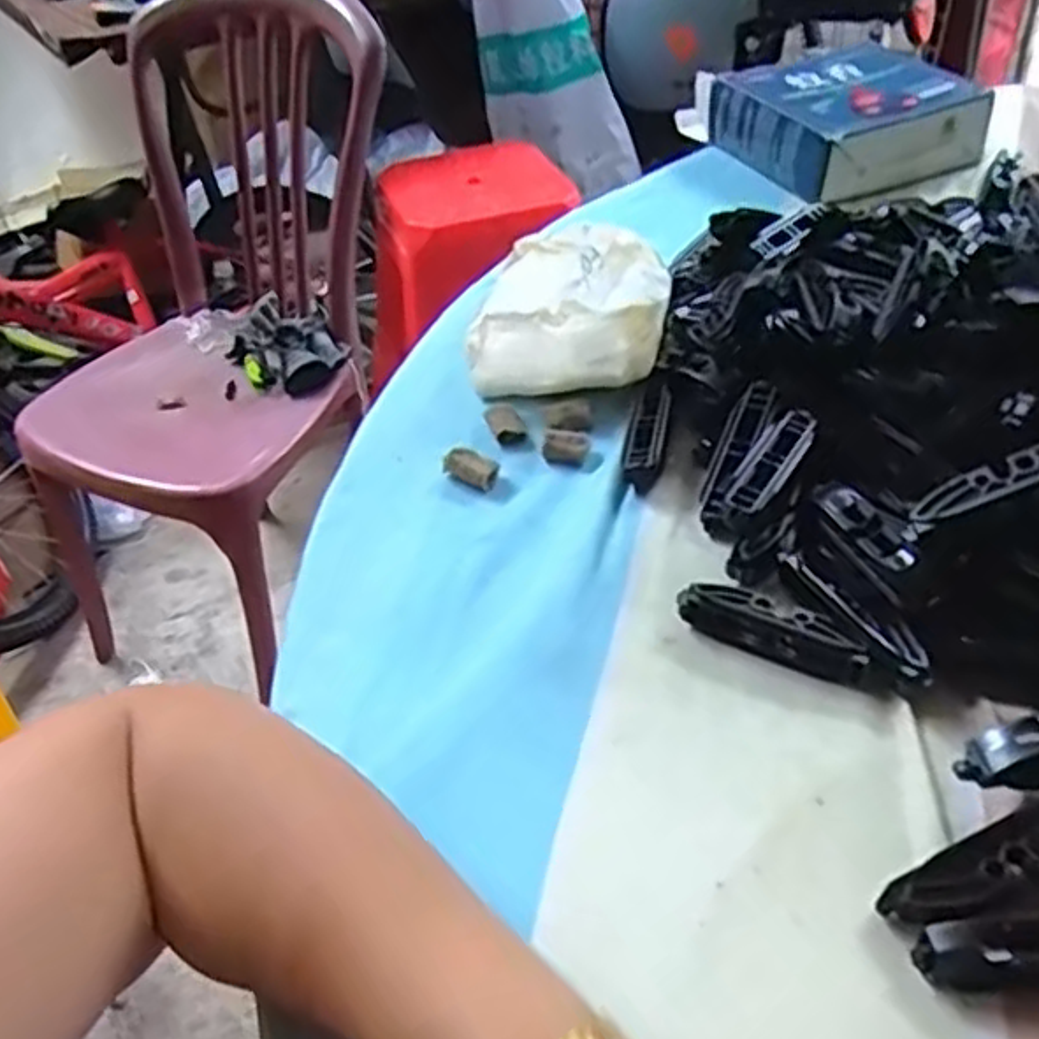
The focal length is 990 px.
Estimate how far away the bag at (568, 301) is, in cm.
56.4
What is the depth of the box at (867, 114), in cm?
71.5
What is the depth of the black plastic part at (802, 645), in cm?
39.2
